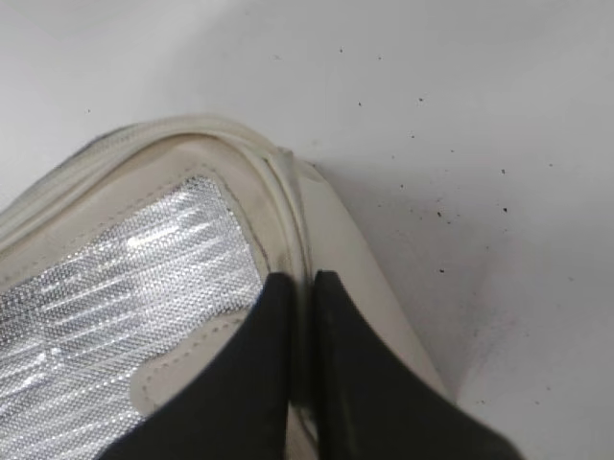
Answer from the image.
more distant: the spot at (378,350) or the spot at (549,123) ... the spot at (549,123)
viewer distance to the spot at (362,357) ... 3 inches
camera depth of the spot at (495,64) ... 8 inches
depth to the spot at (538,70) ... 8 inches
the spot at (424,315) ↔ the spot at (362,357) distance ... 6 inches
